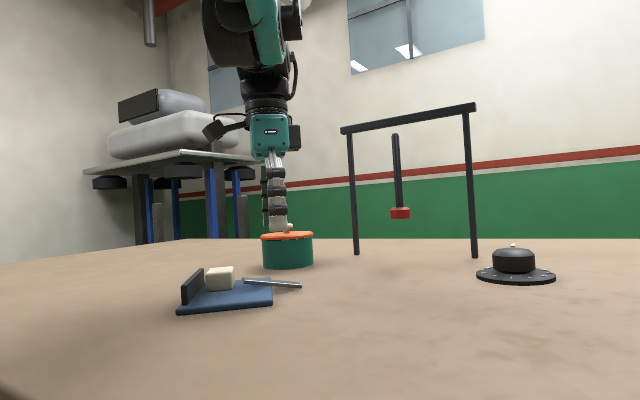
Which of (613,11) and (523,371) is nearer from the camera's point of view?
(523,371)

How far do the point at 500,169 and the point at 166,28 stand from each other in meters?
3.727

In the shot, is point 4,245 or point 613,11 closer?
point 613,11

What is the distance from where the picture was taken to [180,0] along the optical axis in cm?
340.6

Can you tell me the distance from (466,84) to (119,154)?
2.805m

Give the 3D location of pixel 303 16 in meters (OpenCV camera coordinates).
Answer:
(-0.139, -1.540, 3.030)

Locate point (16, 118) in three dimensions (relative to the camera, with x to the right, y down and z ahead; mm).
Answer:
(-2363, -635, 2811)

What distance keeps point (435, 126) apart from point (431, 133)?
0.173ft

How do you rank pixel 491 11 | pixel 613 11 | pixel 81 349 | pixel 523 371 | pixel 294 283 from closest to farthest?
pixel 523 371 → pixel 81 349 → pixel 294 283 → pixel 613 11 → pixel 491 11

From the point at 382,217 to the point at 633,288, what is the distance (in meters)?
2.252

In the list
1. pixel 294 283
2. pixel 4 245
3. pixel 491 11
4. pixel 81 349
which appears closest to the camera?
pixel 81 349

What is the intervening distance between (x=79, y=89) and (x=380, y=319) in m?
3.744

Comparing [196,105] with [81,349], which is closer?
[81,349]

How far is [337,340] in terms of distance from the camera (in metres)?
0.334

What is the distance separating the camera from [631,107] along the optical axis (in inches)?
75.61

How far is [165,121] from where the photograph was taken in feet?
8.898

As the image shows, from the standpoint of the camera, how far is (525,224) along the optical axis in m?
2.194

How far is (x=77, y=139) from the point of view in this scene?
316.8 centimetres

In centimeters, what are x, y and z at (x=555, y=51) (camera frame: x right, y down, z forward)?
(136.6, -86.1, 209.4)

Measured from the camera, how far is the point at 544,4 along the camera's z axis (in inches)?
83.35

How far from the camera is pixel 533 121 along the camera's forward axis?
216.2 centimetres

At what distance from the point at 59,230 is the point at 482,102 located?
340.4 cm

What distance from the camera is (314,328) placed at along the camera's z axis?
370 millimetres
